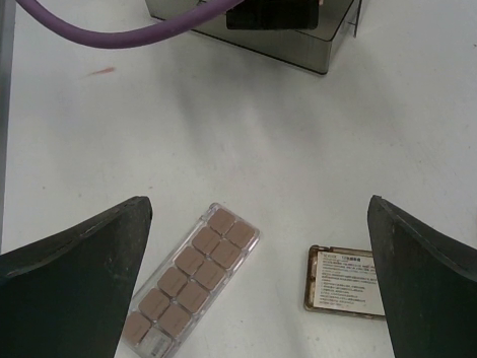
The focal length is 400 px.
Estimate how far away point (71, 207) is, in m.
0.364
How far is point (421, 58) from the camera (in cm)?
45.9
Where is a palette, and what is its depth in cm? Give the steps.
Pixel: (169, 304)
Edge pixels: (134, 351), (236, 215)
Size in the image = sqrt((236 - 134)**2 + (351 - 215)**2) = 170 px
Actual size ~ 13.0 cm
Distance = focal length * actual size / size in the image = 400 * 13.0 / 170 = 30.6 cm
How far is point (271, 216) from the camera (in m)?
0.357
